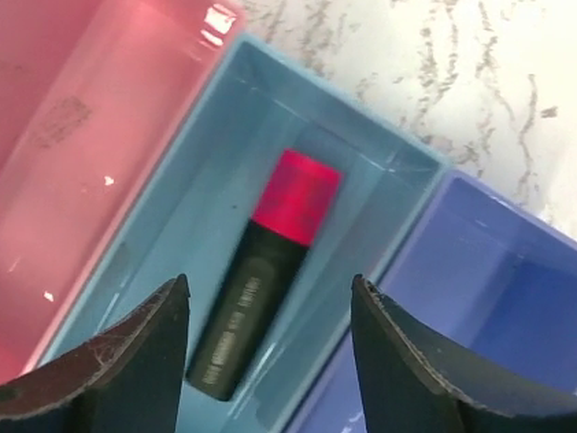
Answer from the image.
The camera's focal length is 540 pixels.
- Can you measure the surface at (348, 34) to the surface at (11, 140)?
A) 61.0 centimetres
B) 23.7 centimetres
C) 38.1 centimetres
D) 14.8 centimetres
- D)
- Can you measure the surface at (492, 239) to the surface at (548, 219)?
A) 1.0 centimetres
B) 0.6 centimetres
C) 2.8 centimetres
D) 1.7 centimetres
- C)
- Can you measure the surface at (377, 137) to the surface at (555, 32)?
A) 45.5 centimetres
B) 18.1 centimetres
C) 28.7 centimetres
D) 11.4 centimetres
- D)
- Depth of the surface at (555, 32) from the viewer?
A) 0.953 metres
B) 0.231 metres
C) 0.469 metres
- B)
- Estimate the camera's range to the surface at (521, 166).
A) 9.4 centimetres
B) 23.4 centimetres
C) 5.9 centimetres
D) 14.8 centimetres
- B)
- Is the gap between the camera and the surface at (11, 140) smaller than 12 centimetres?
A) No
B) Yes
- A)
